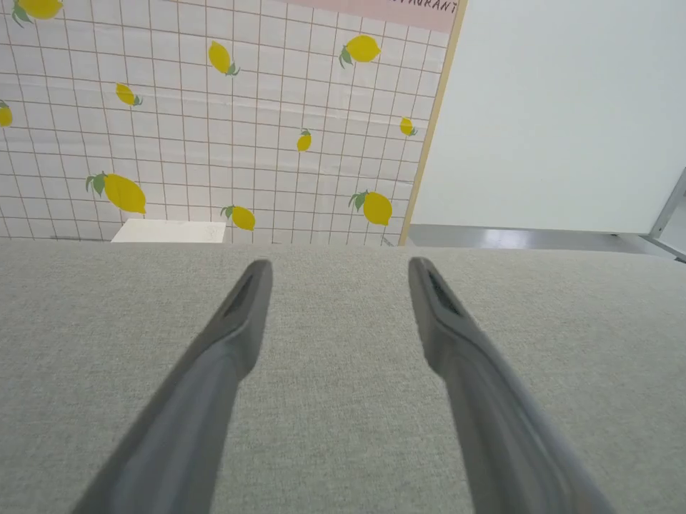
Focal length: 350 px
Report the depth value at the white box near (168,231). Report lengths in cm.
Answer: 77.0 centimeters
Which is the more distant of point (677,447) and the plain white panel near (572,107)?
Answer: the plain white panel near (572,107)
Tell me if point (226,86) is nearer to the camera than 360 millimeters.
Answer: no
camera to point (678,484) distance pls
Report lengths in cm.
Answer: 18.5 centimeters
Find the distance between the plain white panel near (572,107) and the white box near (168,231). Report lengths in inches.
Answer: 47.3 inches
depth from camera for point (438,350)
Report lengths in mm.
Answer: 84 millimeters
